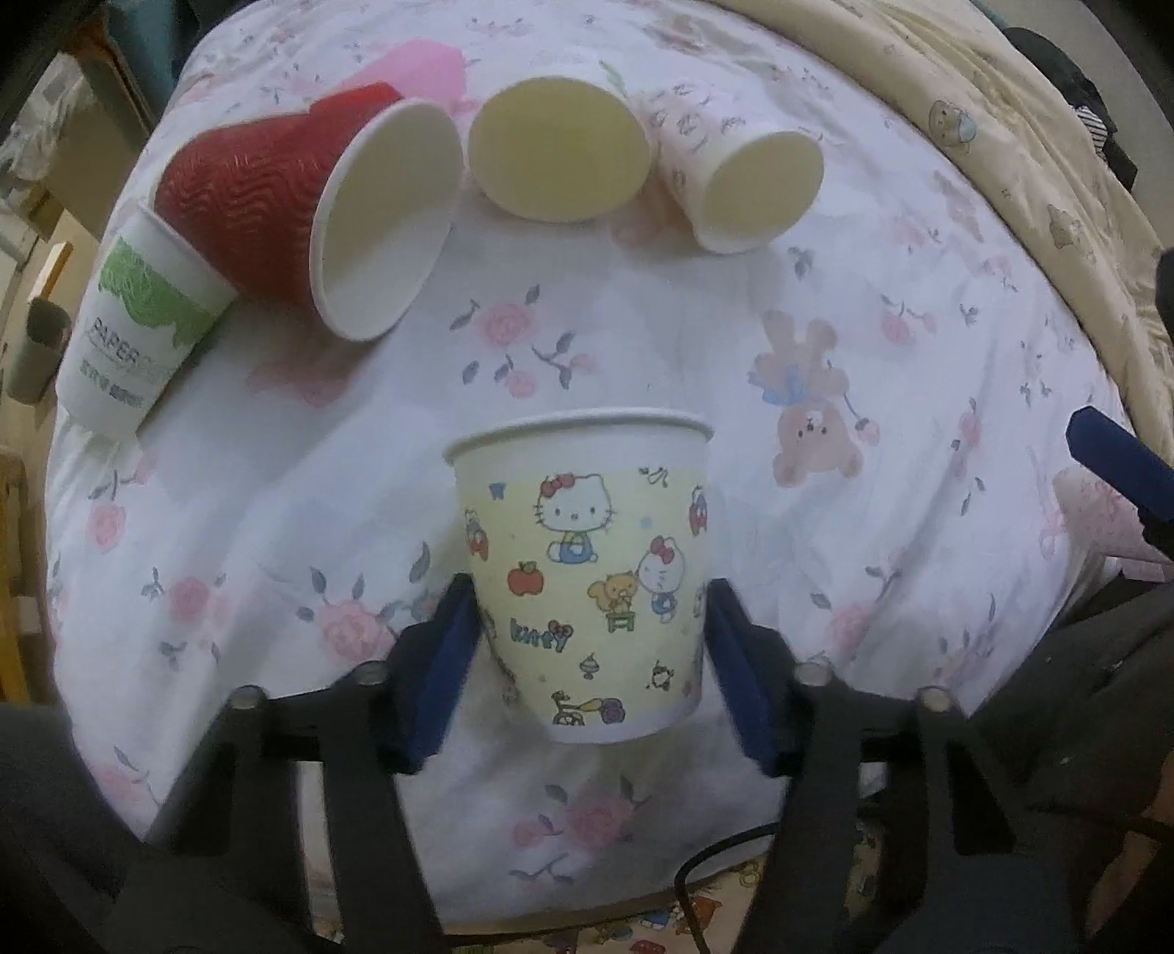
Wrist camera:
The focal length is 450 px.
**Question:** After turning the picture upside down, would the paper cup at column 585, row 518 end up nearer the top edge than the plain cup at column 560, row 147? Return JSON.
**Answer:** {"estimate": "yes"}

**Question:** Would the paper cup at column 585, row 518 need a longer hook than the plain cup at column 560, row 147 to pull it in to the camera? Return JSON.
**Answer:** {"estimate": "no"}

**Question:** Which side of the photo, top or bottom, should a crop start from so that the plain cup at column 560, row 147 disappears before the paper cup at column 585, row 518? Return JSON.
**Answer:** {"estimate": "top"}

